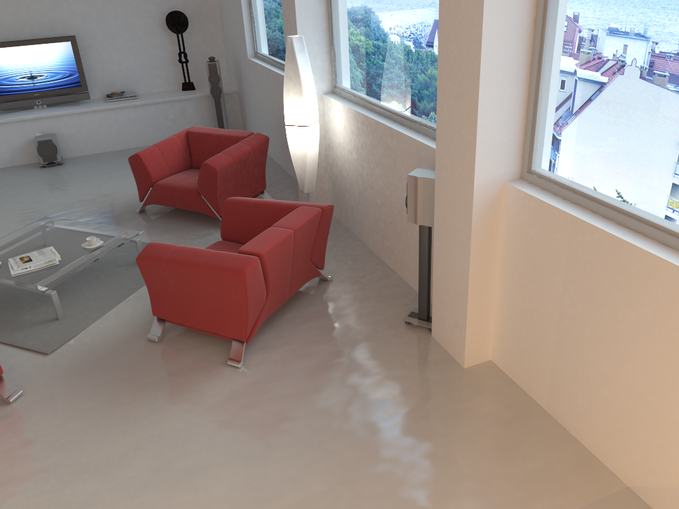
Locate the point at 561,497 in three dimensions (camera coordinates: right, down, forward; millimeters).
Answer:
(1058, 1156, 2796)

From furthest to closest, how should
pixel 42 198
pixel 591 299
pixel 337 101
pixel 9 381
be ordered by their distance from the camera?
pixel 42 198, pixel 337 101, pixel 9 381, pixel 591 299

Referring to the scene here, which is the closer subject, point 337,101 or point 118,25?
point 337,101

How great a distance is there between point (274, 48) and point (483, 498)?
5.81 m

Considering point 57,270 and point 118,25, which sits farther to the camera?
point 118,25

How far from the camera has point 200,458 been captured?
3137mm

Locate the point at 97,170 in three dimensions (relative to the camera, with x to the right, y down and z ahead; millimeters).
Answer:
(-3186, -1106, 7751)

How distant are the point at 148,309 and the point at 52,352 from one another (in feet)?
2.41

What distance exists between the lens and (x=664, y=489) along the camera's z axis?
2618 millimetres

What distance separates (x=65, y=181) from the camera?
24.3ft

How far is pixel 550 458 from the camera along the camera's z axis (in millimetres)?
3007

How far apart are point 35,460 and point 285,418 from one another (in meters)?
1.36

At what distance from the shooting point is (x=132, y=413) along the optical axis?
11.4ft

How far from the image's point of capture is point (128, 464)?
313cm

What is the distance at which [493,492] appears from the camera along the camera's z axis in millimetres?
2844

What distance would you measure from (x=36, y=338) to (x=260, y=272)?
1833 millimetres

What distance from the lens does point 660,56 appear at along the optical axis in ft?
7.61

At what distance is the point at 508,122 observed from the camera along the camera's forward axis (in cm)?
307

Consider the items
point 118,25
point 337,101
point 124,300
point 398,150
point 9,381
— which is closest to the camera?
point 9,381

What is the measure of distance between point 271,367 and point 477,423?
134 centimetres

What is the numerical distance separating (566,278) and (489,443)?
966 millimetres

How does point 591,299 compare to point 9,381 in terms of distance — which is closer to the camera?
point 591,299

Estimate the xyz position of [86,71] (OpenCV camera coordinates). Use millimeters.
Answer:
(-3682, -2659, 8558)
